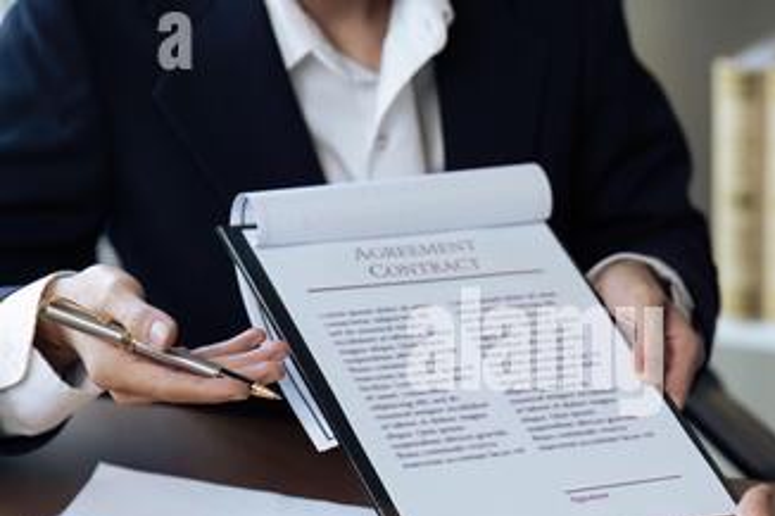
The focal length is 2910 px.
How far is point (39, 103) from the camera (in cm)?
198.1
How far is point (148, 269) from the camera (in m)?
2.07
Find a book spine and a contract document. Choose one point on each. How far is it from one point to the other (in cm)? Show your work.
Book spine: pixel (738, 186), depth ≈ 285.6 cm
Contract document: pixel (469, 372), depth ≈ 171.6 cm
Gap across the image ≈ 30.1 cm
Depth gap = 285.6 − 171.6 = 114.0 cm
Distance = √(gap across the image² + depth gap²) = √(30.1² + 114.0²) = 117.9 cm
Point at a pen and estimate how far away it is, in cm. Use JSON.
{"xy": [141, 348], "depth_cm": 174.7}
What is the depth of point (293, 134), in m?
2.02
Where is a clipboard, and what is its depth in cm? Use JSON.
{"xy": [379, 488], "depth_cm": 163.0}
